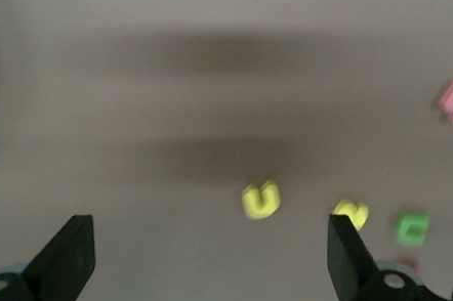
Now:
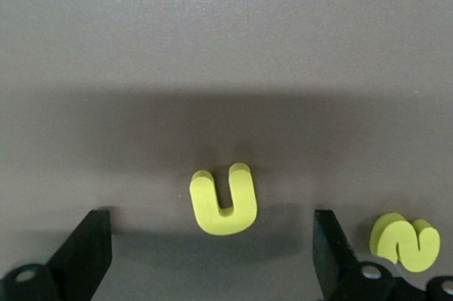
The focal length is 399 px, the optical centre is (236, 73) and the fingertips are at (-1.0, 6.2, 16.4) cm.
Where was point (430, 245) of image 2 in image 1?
[363, 215]
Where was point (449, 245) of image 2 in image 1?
[374, 214]
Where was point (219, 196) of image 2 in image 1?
[258, 199]
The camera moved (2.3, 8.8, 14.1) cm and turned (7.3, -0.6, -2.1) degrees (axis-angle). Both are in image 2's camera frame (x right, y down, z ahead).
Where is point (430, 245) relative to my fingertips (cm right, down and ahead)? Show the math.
Match in image 1: (363, 215)
Lens distortion: small
With the camera's turn undone = (363, 215) rotated by (-7.3, 0.6, 2.1) degrees = (368, 281)
Parallax in x = 368 − 430 = -62 px
Pixels from centre = 368 − 236 = 132 px
Depth = (focal length × move right − pixels from centre × move ahead) / parallax = (399 × 2.3 − 132 × 14.1) / (-62) = (917.7 − 1861.2) / (-62) = -943.5 / (-62) = 15.2 cm
Right of the camera ≈ 7.5 cm
Down from the camera ≈ 6.7 cm
Offset = (right, down, depth) − fingertips = (7.5, 6.7, 15.2) − (-1.0, 6.2, 16.4) = (8.5, 0.5, -1.2) cm
Would closing now pinch that exact spot? no
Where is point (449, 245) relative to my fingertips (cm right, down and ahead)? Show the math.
Match in image 1: (374, 214)
Lens distortion: small
With the camera's turn undone = (374, 214) rotated by (-7.3, 0.6, 2.1) degrees = (380, 280)
Parallax in x = 380 − 449 = -69 px
Pixels from centre = 380 − 236 = 144 px
Depth = (focal length × move right − pixels from centre × move ahead) / parallax = (399 × 2.3 − 144 × 14.1) / (-69) = (917.7 − 2030.4) / (-69) = -1112.7 / (-69) = 16.1 cm
Right of the camera = (x − centre x) × depth / focal length = (449 − 236) × 16.1 / 399 = 8.6 cm
Down from the camera = (y − centre y) × depth / focal length = (245 − 73) × 16.1 / 399 = 6.9 cm
Offset = (right, down, depth) − fingertips = (8.6, 6.9, 16.1) − (-1.0, 6.2, 16.4) = (9.6, 0.7, -0.3) cm
Would closing now pinch that exact spot? no
